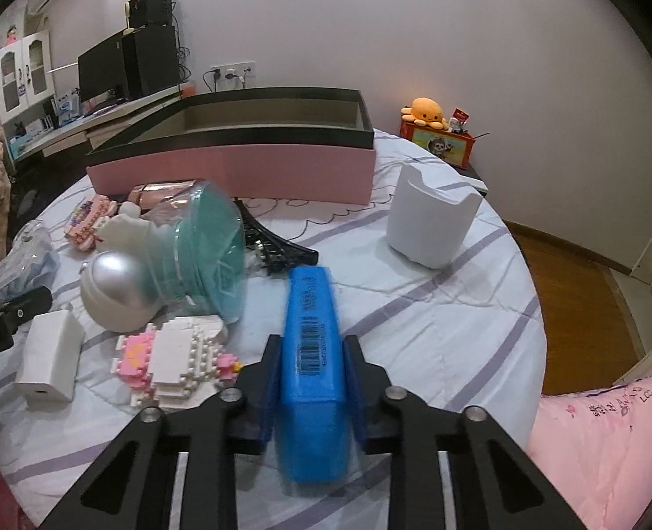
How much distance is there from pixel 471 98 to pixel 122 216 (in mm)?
1472

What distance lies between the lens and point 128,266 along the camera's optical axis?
108 mm

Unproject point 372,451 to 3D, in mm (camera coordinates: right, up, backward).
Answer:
(14, -54, -64)

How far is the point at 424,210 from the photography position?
0.145 meters

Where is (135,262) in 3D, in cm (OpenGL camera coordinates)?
(-9.6, 0.3, -11.3)

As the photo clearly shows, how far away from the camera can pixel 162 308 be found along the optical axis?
129mm

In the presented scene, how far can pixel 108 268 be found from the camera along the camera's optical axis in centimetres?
10.0

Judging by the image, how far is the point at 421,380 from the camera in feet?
0.356

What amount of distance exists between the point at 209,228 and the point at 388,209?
0.137 metres

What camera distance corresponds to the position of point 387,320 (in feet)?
0.433

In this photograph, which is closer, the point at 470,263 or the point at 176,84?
the point at 470,263

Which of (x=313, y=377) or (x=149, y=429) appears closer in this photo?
(x=149, y=429)

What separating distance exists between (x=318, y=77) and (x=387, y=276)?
129.8cm

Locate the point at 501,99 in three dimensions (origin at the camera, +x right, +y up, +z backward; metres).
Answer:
(0.904, 0.845, -0.969)

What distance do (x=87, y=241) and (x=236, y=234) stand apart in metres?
0.141

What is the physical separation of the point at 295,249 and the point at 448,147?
1.161 m

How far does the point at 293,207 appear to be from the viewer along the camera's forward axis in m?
0.201

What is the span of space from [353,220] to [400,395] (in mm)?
137

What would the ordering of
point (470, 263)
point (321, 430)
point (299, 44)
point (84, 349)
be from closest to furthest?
point (321, 430) → point (84, 349) → point (470, 263) → point (299, 44)

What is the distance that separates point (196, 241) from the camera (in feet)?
0.362

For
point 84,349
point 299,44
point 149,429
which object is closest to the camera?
point 149,429

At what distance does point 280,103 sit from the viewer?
0.350m

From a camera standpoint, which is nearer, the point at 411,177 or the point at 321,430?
the point at 321,430
